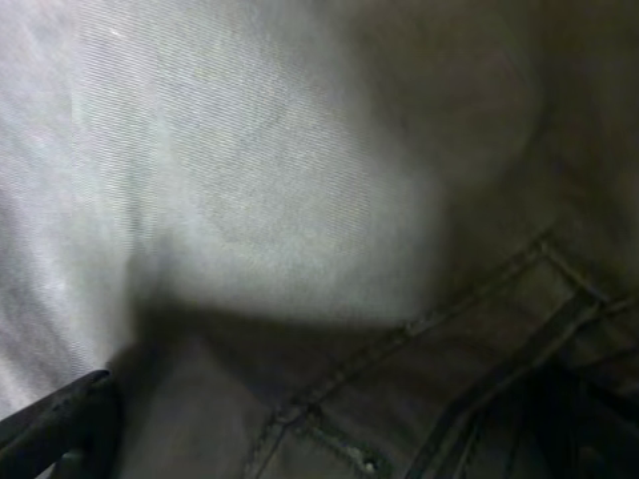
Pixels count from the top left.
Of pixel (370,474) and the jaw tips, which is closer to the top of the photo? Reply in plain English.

The jaw tips are nearer the top of the photo than pixel (370,474).

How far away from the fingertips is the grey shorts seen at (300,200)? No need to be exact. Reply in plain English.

The separation between the fingertips and the grey shorts seen at (300,200) measures 4 centimetres.

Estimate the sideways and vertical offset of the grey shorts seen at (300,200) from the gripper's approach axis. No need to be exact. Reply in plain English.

The sideways and vertical offset from the gripper's axis to the grey shorts seen at (300,200) is 1 centimetre to the left and 4 centimetres up.

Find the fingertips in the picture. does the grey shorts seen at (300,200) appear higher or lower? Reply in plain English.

In the picture, the grey shorts seen at (300,200) appears higher than the fingertips.

